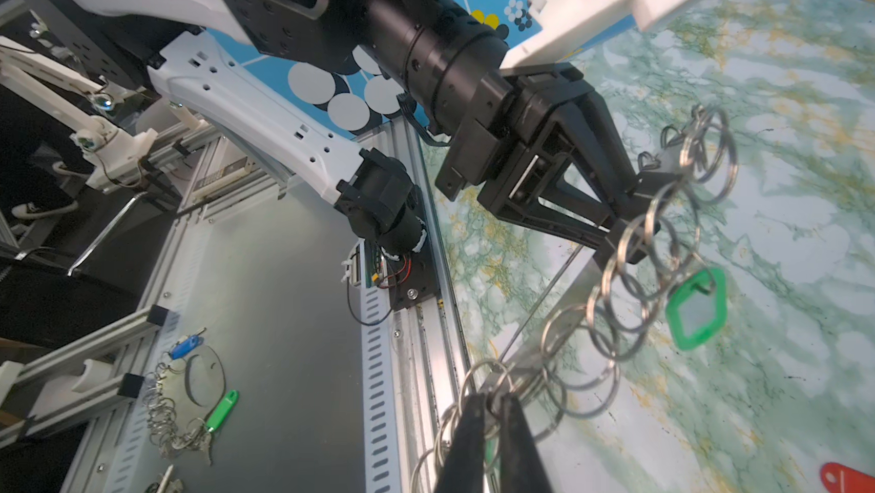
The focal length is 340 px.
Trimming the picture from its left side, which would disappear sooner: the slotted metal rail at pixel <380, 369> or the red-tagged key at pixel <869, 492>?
the slotted metal rail
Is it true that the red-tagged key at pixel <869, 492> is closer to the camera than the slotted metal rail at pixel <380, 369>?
yes
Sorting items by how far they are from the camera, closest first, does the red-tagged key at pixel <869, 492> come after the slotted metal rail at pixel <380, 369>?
no
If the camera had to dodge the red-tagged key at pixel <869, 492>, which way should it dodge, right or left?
left
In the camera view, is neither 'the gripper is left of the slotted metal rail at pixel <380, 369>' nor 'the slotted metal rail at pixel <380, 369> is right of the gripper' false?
no
